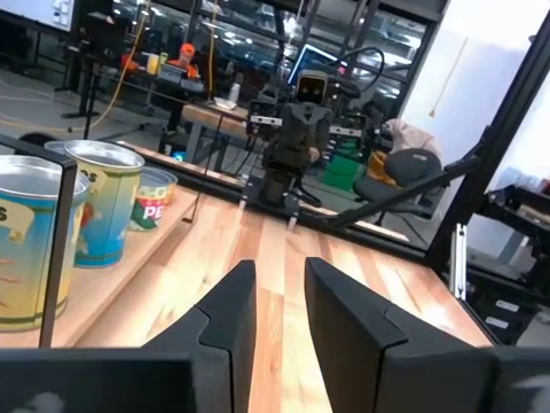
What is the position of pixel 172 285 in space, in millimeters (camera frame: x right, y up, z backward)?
(-117, -89, -413)

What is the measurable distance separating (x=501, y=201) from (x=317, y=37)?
405.5 centimetres

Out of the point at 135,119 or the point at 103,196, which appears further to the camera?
the point at 135,119

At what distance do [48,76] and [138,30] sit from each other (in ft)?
5.943

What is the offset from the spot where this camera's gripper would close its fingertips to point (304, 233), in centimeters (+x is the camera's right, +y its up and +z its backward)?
(5.5, -3.3, -62.7)

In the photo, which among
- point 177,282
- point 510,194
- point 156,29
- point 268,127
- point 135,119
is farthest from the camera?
point 135,119

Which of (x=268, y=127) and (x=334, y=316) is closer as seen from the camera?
(x=334, y=316)

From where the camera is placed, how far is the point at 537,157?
148.76 inches

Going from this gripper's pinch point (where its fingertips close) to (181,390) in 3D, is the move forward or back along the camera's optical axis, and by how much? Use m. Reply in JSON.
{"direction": "back", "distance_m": 0.075}

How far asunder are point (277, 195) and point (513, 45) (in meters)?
4.175

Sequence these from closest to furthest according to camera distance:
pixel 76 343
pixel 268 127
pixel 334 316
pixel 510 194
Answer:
pixel 334 316 → pixel 76 343 → pixel 268 127 → pixel 510 194

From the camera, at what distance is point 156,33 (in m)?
3.914

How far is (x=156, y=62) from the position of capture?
349.6 cm

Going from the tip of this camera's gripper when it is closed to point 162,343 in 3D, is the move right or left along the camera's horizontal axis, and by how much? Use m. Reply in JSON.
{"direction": "left", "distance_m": 0.020}

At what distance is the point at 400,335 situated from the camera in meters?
0.064

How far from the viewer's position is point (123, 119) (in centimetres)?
434.3

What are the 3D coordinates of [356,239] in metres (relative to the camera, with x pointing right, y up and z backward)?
(0.168, -0.068, -0.784)

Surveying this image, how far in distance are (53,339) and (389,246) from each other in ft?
2.225

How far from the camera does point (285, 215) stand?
0.754 metres

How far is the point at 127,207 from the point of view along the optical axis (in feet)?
1.053

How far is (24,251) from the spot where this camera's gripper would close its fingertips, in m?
0.175

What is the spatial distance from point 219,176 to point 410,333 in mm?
828

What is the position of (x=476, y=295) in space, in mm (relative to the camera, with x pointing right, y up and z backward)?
(419, -186, -806)

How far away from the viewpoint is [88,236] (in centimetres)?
30.3

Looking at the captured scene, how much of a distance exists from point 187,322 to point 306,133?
1.625ft

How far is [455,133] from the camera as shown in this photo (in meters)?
4.105
